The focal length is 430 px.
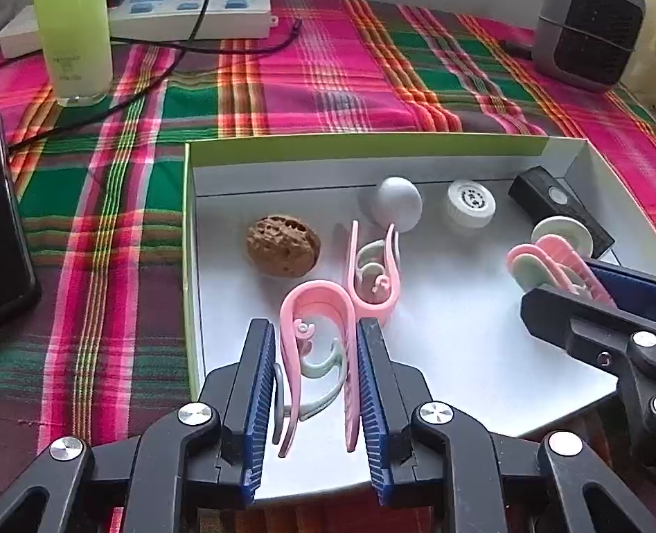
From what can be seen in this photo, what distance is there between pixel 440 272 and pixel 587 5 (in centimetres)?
32.7

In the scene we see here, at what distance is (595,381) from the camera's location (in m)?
0.17

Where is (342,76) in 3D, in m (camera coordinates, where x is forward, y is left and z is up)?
(0.293, -0.012, 0.140)

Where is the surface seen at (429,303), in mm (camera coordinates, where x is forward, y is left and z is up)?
(185, -45, -17)

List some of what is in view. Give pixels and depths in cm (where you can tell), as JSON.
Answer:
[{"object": "white ball", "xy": [397, 202], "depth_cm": 19.0}, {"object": "power strip", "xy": [189, 12], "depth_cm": 28.7}, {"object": "pink clip", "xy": [314, 352]}, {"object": "grey heater", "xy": [587, 21], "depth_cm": 30.5}, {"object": "walnut", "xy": [282, 246], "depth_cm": 16.4}, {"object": "white cap", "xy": [469, 206], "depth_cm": 19.7}]

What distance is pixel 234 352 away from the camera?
15.8 cm

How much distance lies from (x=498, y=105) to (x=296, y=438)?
0.28 m

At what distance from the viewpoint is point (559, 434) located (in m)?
0.07

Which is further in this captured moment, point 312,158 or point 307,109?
point 307,109

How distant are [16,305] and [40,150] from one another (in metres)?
0.11

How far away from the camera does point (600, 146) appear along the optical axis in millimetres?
301

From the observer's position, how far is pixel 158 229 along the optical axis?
18.6cm

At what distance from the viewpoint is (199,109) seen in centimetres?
24.3

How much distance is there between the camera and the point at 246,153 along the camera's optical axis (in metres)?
0.18

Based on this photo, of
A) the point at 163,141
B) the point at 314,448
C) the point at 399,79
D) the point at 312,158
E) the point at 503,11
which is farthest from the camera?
the point at 503,11

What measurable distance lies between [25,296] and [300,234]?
12.2 cm

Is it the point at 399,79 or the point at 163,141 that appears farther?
the point at 399,79

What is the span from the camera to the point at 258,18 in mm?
302
